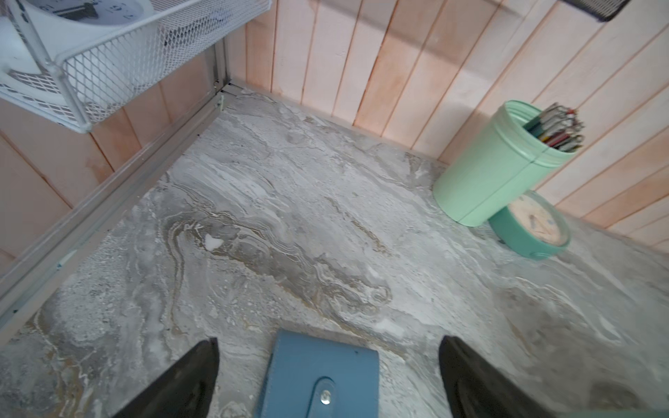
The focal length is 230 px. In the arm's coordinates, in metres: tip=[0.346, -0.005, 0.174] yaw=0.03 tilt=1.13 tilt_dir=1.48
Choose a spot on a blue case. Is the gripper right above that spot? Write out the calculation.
Blue case: at (318, 373)
Where the gripper would land: (287, 376)
Offset right in the image ≈ 0.029 m
Offset up in the image ≈ 0.004 m
Image right, in the arm's axes = (cos(yaw), sin(yaw)) = (cos(0.03), sin(0.03)) = (1.000, 0.030)
Image up, in the arm's axes = (-sin(yaw), cos(yaw)) = (-0.030, 1.000)
Move = offset right × image right + offset up × image up = 0.029 × (1.000, 0.030) + 0.004 × (-0.030, 1.000) = (0.029, 0.005) m
Target = tip + move = (0.346, -0.005) + (0.029, 0.005) = (0.375, 0.000) m
Length of the move = √(0.029² + 0.005²) = 0.029 m
Lined up (within 0.02 m)? 0.029 ≥ 0.02, so no
